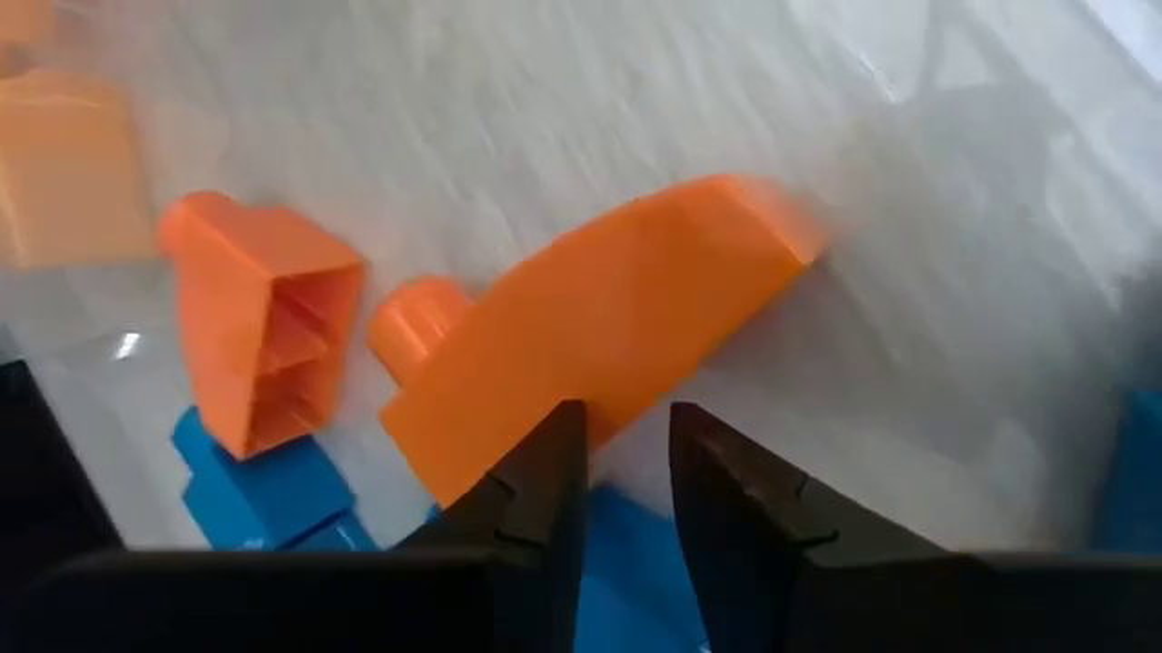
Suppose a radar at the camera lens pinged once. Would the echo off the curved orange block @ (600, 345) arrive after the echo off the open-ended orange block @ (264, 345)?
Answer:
No
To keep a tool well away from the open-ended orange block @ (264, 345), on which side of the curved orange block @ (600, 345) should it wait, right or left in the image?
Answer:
Right
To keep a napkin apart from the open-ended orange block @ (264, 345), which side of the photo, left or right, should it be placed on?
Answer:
Right
